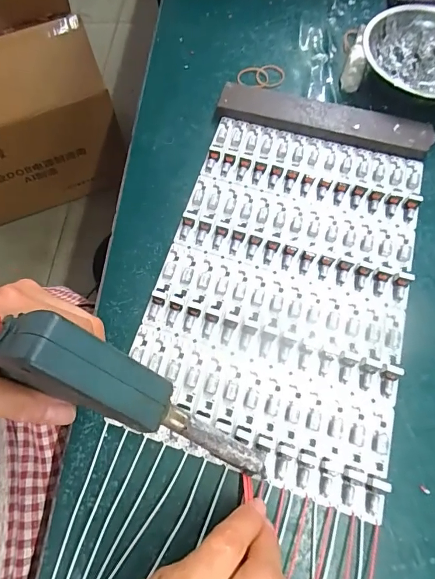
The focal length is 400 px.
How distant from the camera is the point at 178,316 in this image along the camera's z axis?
31.3 centimetres

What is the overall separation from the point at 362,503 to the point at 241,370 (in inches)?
4.39

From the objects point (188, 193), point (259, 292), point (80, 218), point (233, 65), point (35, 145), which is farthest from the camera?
point (80, 218)

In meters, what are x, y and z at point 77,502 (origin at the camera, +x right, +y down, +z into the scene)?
(-0.094, 0.140, 0.272)

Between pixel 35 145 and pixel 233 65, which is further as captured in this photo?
pixel 35 145

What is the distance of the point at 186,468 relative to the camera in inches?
11.10

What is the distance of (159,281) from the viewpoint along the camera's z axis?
323mm

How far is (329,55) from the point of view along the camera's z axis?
0.418 meters

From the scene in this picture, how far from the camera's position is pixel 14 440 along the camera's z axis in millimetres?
320

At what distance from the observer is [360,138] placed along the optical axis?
370 mm

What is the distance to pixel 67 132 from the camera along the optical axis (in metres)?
0.891

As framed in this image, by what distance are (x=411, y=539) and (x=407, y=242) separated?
212mm

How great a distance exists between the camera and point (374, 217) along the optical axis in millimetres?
353

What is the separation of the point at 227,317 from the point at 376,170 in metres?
0.195

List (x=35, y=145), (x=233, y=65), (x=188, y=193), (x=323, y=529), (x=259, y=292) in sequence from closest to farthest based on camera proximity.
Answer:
(x=323, y=529) < (x=259, y=292) < (x=188, y=193) < (x=233, y=65) < (x=35, y=145)

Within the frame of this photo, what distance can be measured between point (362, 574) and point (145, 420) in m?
0.179

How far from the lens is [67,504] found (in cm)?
27.1

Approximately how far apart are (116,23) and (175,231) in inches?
53.21

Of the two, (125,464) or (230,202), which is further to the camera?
(230,202)

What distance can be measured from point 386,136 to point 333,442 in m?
0.268

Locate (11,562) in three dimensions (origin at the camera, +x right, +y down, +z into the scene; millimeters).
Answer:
(-148, 194, 292)

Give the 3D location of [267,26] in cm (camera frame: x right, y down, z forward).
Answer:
(5.6, -29.6, 42.7)

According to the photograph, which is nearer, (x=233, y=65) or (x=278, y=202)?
(x=278, y=202)
